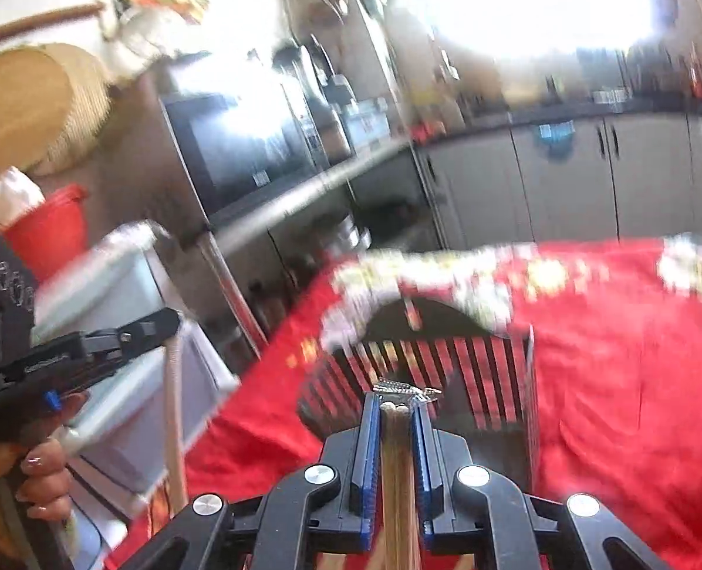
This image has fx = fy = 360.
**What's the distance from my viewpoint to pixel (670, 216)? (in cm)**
111.3

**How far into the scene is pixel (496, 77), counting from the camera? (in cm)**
161.6

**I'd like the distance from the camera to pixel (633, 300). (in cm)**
36.0

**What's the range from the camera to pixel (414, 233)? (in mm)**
1356

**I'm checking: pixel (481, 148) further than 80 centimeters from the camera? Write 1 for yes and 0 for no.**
1

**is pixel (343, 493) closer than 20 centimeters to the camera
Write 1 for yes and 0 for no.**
1

